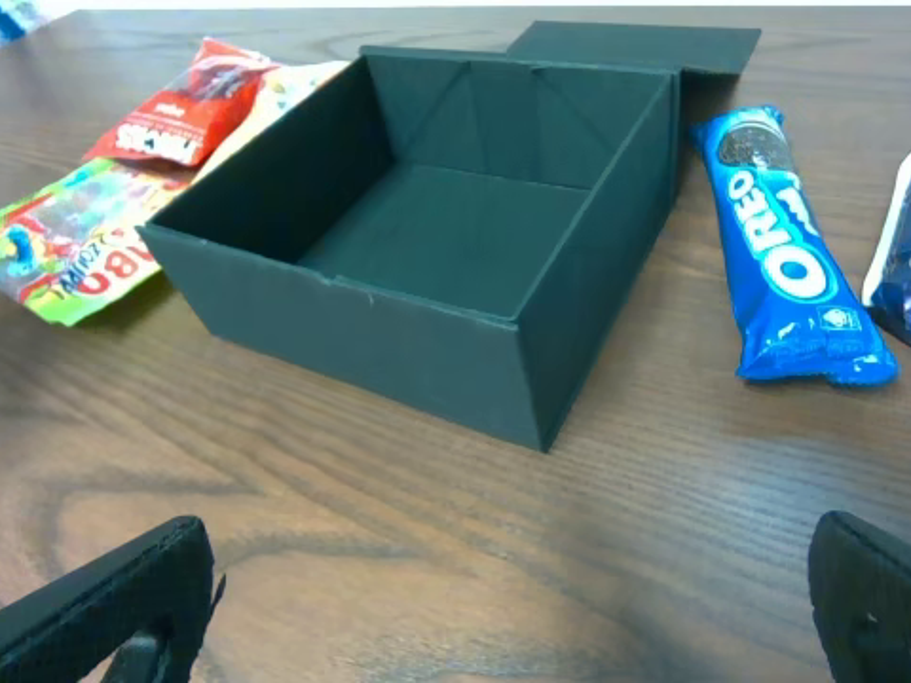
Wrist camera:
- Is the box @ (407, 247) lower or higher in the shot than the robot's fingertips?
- Higher.
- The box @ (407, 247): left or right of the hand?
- Left.
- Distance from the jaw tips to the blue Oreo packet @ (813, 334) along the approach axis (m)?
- Around 0.148 metres.
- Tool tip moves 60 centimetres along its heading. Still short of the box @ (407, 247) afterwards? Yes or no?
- No.
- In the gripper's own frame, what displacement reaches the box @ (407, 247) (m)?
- 0.058 metres to the left, 0.031 metres down and 0.282 metres forward.
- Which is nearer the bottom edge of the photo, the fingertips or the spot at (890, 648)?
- The spot at (890, 648).
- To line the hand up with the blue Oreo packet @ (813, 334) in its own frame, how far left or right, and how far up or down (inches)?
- 4.8 inches to the right and 1.1 inches down.
